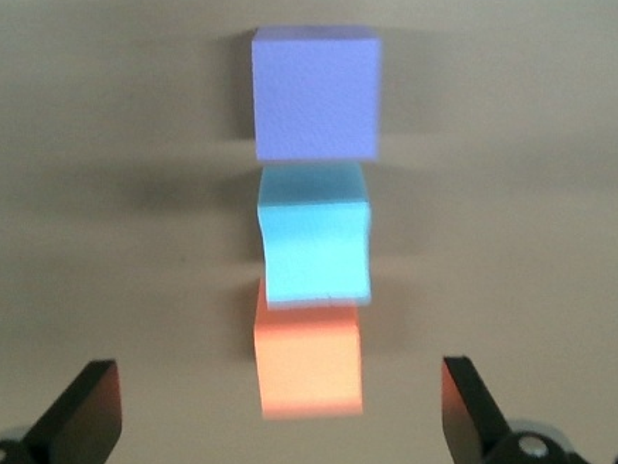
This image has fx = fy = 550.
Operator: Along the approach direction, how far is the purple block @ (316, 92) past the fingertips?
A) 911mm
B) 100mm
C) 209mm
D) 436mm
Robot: B
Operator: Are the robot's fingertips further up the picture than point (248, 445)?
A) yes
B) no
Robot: A
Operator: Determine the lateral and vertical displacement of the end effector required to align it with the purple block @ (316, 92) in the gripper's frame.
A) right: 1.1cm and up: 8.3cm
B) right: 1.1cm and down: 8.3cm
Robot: A
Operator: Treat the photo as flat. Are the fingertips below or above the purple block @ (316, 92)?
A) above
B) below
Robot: B
